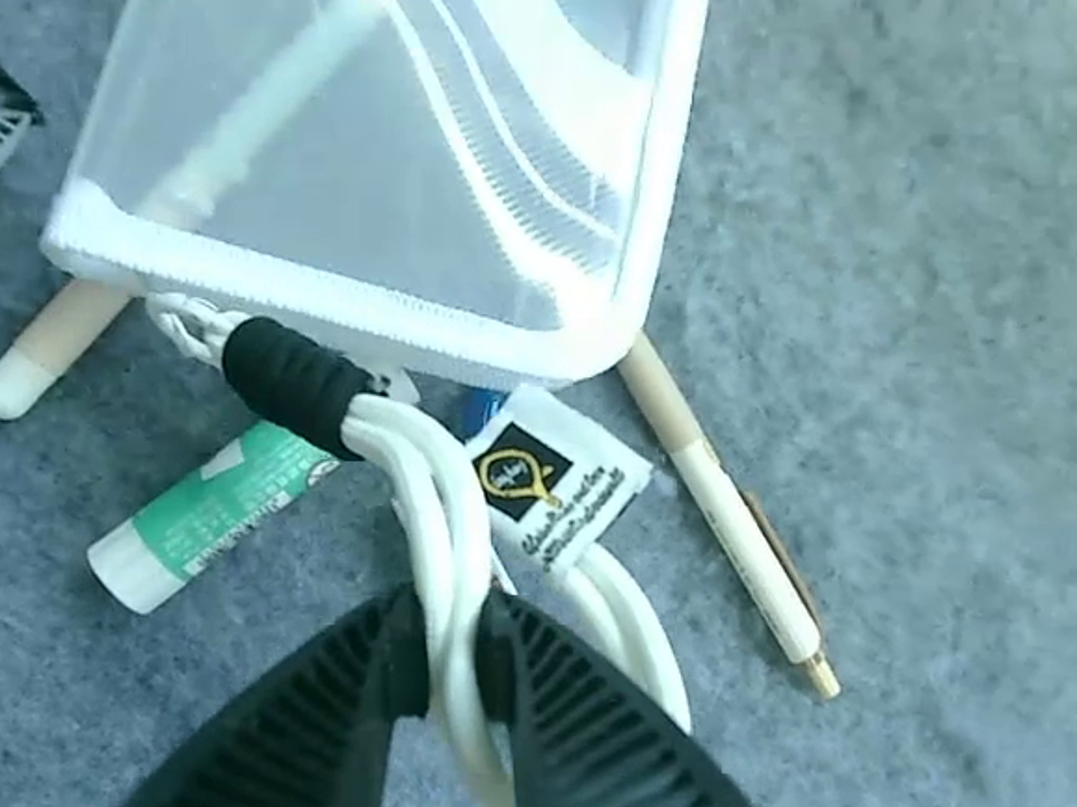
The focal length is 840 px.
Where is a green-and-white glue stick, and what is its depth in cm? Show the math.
Location: (168, 543)
Opposite edges: (187, 479), (233, 541)
Size in the image = √((233 − 187)² + (541 − 479)²) = 77 px
Real size ≈ 1.7 cm
Depth = focal length × real size ÷ size in the image = 840 × 1.7 ÷ 77 = 18.5 cm
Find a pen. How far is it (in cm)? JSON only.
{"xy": [737, 521], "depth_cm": 21.8}
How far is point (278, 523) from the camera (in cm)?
20.6
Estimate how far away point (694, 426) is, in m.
0.22
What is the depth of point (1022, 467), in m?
0.25
